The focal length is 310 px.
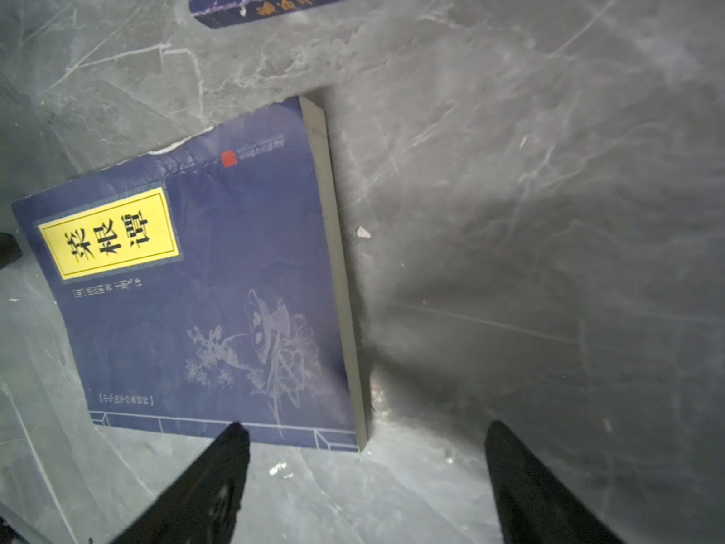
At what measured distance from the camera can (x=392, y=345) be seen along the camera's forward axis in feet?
0.403

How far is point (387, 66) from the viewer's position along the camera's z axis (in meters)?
0.114

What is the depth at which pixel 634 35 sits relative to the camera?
0.282 feet

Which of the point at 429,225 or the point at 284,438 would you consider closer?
the point at 429,225

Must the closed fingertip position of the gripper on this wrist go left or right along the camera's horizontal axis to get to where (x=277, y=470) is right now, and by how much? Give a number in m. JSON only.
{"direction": "left", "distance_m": 0.040}

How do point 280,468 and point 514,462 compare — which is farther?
point 280,468

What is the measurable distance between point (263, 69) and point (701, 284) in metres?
0.174

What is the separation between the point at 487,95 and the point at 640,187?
52 millimetres

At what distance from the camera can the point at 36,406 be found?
24.0 cm

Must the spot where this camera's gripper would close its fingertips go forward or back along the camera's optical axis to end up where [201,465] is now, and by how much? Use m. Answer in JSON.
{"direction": "back", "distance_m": 0.020}

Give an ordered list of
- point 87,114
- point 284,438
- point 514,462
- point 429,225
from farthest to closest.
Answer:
1. point 87,114
2. point 284,438
3. point 429,225
4. point 514,462

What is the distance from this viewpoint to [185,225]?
0.478ft

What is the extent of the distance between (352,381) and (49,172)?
0.254 metres

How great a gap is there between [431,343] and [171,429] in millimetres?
149

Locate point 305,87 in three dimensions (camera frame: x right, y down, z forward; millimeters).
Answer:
(-24, -75, 129)

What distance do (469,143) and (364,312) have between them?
7.1 centimetres

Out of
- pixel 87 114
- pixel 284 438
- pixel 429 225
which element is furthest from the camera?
pixel 87 114

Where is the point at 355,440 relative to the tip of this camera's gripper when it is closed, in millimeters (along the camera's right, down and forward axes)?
(-2, 15, 28)

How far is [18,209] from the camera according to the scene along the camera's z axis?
171mm

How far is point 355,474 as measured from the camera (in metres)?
0.134

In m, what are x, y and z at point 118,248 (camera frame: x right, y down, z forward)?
(-0.129, -0.012, 0.162)

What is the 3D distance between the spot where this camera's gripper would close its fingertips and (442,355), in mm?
41

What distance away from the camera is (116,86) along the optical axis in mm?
177

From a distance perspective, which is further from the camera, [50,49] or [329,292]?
[50,49]

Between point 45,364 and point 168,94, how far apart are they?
0.699 ft

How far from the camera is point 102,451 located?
0.686 feet

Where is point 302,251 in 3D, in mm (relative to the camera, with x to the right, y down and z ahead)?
(-24, -8, 124)
